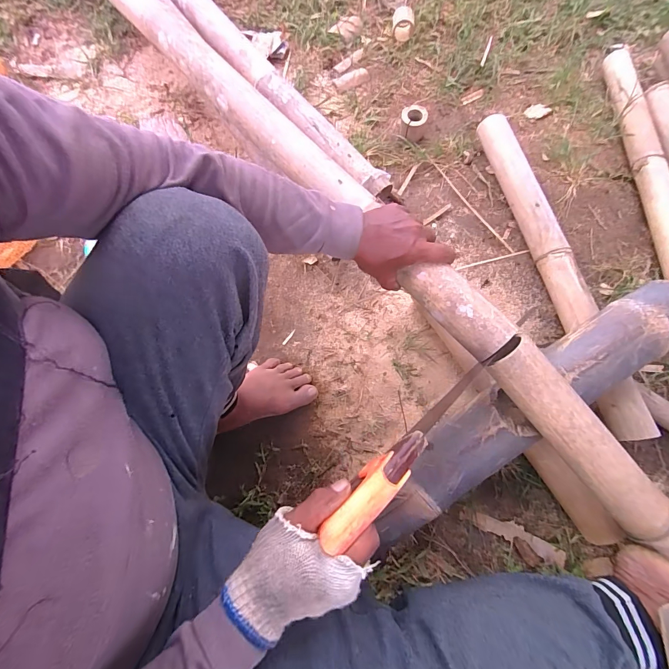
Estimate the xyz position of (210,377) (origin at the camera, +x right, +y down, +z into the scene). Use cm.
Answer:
(-11.8, 4.1, 32.2)

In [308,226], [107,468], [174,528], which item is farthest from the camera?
[308,226]

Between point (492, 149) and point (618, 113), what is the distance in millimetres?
371

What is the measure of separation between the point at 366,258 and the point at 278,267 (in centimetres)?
31.6

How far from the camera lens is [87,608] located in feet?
0.638

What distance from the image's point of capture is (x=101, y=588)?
207 millimetres

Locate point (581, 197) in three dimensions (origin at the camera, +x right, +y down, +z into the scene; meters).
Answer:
(0.554, -0.308, 0.757)

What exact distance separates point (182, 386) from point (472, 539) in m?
0.535

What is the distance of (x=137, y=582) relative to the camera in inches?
9.86

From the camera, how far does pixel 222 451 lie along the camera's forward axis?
0.594 m

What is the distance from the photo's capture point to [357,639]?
34.2 centimetres

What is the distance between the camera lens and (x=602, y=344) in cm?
48.9

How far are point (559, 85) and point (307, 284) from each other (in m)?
0.883

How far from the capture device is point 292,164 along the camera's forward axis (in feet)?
1.677

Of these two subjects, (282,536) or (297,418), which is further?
(297,418)

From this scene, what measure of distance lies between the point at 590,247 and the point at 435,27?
2.588ft

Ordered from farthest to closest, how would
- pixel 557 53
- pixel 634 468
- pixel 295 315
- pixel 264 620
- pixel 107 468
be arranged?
1. pixel 557 53
2. pixel 295 315
3. pixel 634 468
4. pixel 264 620
5. pixel 107 468

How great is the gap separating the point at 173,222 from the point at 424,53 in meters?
1.069

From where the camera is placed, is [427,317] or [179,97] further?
[179,97]

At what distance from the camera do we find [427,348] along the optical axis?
0.644 m

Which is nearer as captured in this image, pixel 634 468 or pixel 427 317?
pixel 634 468

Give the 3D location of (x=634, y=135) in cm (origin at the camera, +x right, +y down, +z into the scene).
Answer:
(70.4, -46.7, 79.1)

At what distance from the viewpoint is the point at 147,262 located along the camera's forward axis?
0.252m
